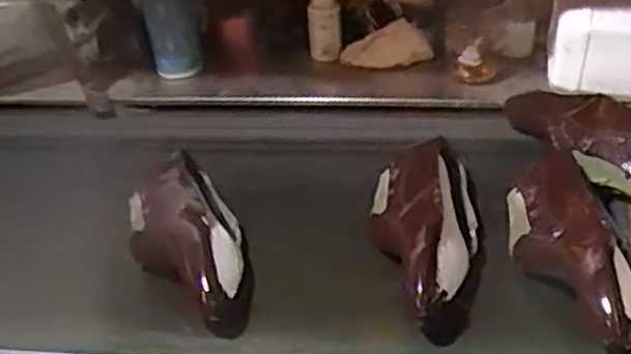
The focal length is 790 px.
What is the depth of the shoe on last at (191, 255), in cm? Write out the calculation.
Endpoints: (131, 194), (245, 329)
Real span ≈ 19.6 cm
Span in the image = √((245 - 131)² + (329 - 194)²) = 177 px
Distance from the camera = focal length · real span / span in the image = 790 · 19.6 / 177 = 87.5 cm
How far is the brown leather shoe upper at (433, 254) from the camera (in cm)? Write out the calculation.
Endpoints: (381, 170), (465, 328)
Real span ≈ 19.5 cm
Span in the image = √((465 - 381)² + (328 - 170)²) = 179 px
Distance from the camera = focal length · real span / span in the image = 790 · 19.5 / 179 = 86.1 cm
